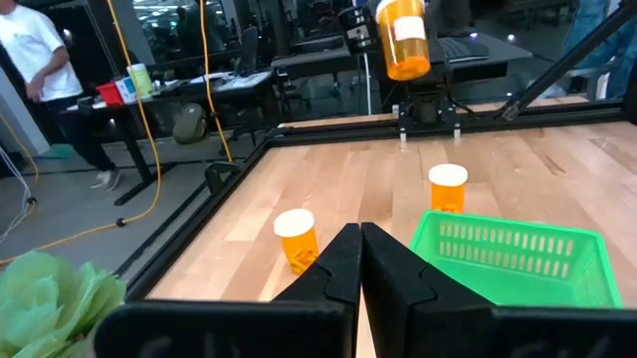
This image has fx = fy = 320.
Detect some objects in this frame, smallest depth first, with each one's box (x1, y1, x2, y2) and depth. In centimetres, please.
- green plastic basket: [411, 211, 621, 308]; 33.2 cm
- black desk: [272, 33, 532, 82]; 106.2 cm
- black desk: [63, 70, 279, 206]; 191.4 cm
- red box: [96, 83, 124, 106]; 206.3 cm
- black office chair: [219, 26, 259, 155]; 216.8 cm

